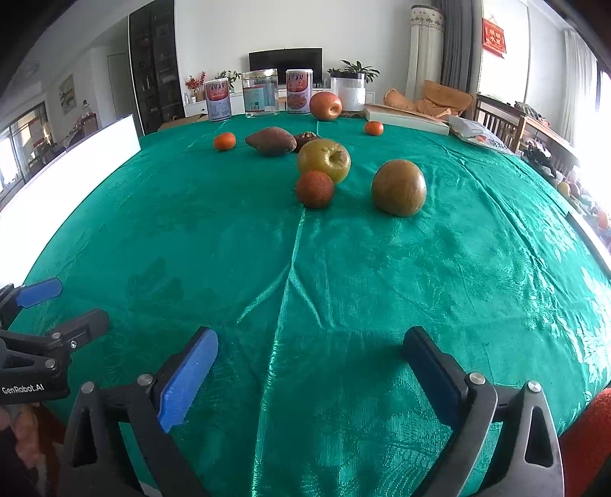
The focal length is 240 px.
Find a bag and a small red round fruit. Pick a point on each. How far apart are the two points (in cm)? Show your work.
Bag: at (479, 138), depth ≈ 37.7 cm
Small red round fruit: at (314, 189), depth ≈ 18.4 cm
Offset across the image ≈ 44.5 cm
Depth offset = 37.7 - 18.4 = 19.3 cm
Straight-line distance = sqrt(offset across the image^2 + depth offset^2) = sqrt(44.5^2 + 19.3^2) = 48.5 cm
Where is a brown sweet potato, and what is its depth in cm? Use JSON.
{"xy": [270, 142], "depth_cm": 26.6}
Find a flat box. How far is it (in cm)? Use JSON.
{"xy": [404, 116], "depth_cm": 43.2}
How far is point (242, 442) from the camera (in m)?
0.078
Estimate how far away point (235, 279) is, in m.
0.143
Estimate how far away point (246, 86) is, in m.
0.441
